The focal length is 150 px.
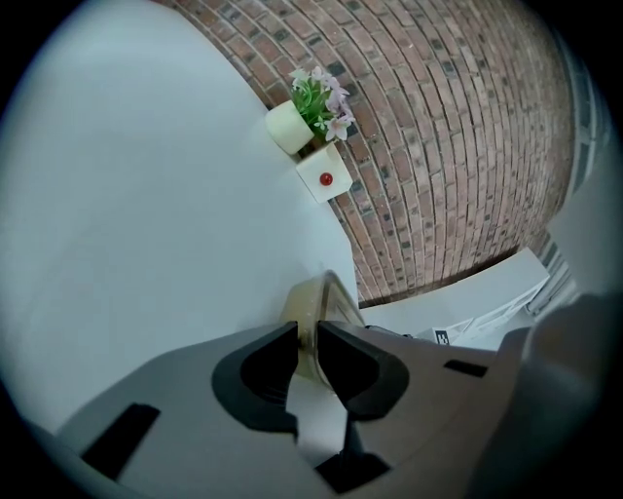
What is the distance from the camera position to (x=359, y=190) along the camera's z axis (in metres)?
0.47

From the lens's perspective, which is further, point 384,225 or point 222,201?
point 384,225

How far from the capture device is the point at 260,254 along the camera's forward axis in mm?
151

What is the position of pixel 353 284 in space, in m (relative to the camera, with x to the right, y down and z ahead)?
(0.130, 0.106, 0.423)

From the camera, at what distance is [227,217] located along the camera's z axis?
12.7cm

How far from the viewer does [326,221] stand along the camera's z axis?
390mm

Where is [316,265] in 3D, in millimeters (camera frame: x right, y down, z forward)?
(11, 30, 259)

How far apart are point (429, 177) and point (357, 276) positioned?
56.4 cm

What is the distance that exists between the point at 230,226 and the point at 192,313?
8.2 centimetres

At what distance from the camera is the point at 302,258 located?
223mm

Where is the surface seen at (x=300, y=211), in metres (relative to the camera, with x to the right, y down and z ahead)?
(-0.019, -0.071, 0.272)

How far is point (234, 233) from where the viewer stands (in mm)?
130

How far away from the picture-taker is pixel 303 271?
215 mm

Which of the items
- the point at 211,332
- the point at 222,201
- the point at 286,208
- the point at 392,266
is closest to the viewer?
the point at 211,332

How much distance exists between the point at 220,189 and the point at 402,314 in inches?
38.21

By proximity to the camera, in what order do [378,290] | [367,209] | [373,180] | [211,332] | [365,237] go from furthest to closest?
[378,290] → [365,237] → [367,209] → [373,180] → [211,332]

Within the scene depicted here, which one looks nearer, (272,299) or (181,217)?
(181,217)

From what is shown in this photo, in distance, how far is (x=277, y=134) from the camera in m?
0.26

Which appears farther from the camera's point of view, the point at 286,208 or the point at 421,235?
the point at 421,235

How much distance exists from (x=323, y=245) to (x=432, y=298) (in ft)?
2.67

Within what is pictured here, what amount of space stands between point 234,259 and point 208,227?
1.37 inches

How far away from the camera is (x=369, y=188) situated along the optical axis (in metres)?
0.46

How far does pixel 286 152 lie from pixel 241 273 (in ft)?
0.99
